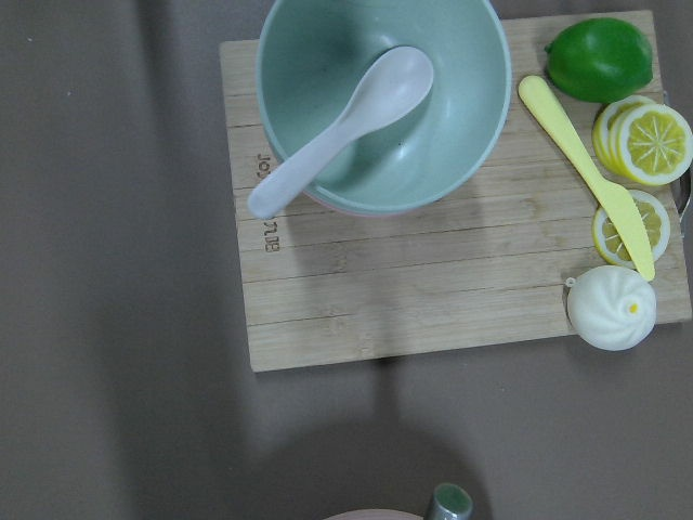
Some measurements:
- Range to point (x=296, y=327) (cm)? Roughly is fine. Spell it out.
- thirty-six centimetres
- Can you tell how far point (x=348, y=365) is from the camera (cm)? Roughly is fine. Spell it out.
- thirty-seven centimetres
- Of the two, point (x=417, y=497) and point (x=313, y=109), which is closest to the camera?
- point (x=313, y=109)
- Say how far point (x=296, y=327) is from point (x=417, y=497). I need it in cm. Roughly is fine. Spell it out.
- fifteen centimetres
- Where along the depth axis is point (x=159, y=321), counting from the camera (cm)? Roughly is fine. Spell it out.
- thirty-six centimetres
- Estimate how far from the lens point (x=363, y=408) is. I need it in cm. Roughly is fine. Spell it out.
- thirty-seven centimetres
